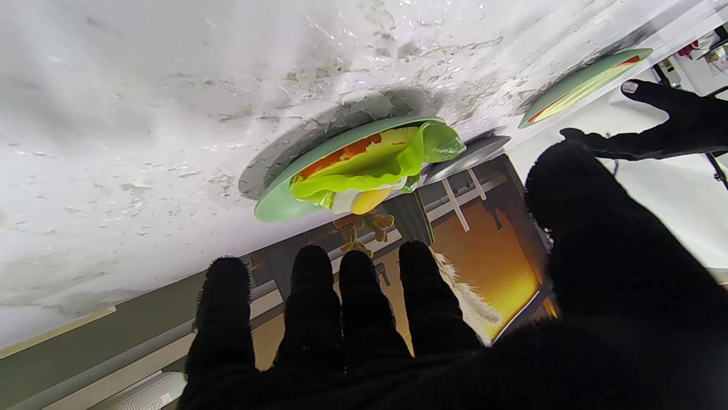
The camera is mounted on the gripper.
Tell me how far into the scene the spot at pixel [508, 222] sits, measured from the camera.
It's about 107.9 centimetres away.
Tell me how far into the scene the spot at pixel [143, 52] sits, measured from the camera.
It's about 9.3 centimetres away.
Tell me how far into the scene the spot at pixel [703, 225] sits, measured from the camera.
It's about 154.9 centimetres away.
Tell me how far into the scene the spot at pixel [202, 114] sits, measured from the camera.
It's about 13.4 centimetres away.
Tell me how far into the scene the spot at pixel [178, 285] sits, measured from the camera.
It's about 48.5 centimetres away.
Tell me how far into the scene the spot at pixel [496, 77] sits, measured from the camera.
It's about 26.7 centimetres away.
